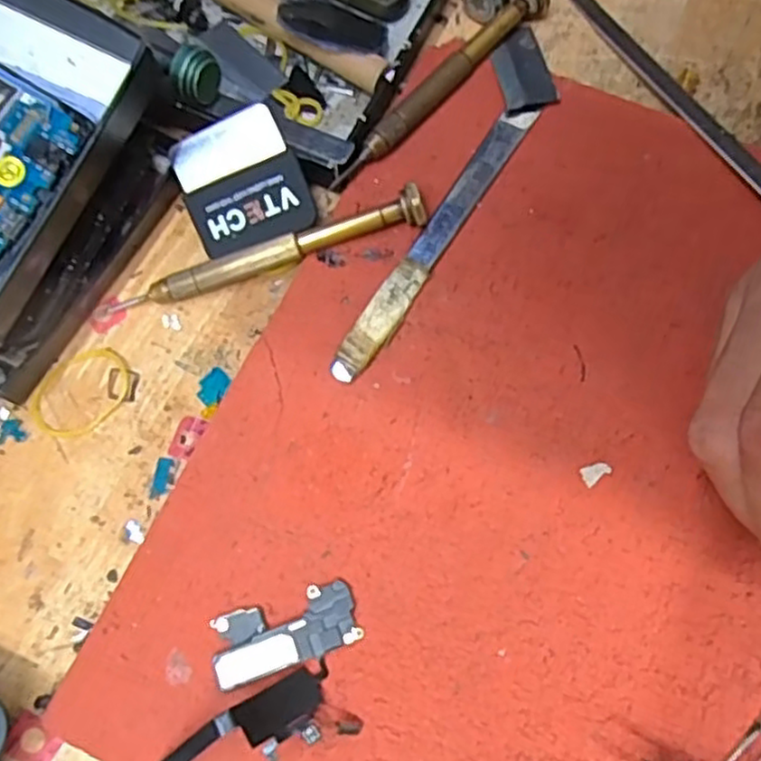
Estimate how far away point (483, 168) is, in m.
0.23
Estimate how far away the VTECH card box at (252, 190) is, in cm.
23.0
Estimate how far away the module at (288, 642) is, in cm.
19.4
